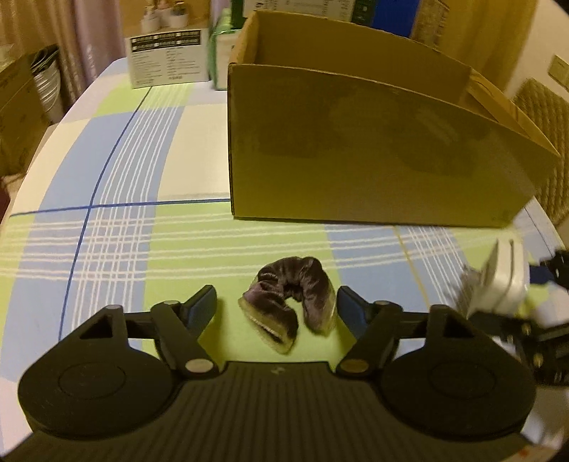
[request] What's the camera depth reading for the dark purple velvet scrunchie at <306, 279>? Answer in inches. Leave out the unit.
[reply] 6.2
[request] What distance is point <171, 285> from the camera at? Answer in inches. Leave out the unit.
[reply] 7.0
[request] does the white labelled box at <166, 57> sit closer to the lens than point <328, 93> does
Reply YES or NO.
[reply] NO
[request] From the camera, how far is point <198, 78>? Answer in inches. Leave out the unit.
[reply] 14.2
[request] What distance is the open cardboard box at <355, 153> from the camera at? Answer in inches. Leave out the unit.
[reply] 6.4
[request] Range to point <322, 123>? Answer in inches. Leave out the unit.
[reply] 5.7
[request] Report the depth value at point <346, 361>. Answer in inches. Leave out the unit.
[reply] 2.5
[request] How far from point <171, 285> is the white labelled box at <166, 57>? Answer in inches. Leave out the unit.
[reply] 13.5
